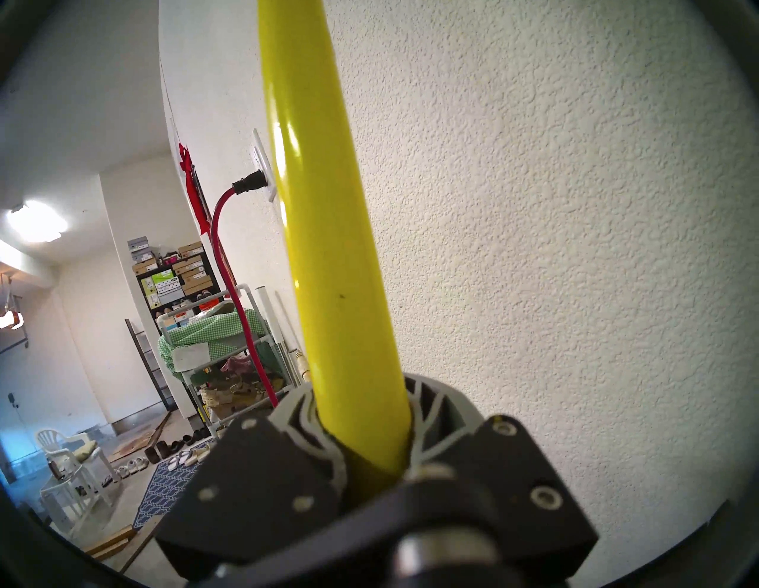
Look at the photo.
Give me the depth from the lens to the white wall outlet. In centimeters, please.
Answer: Approx. 48.6 cm
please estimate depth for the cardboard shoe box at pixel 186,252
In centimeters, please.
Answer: Approx. 281.7 cm
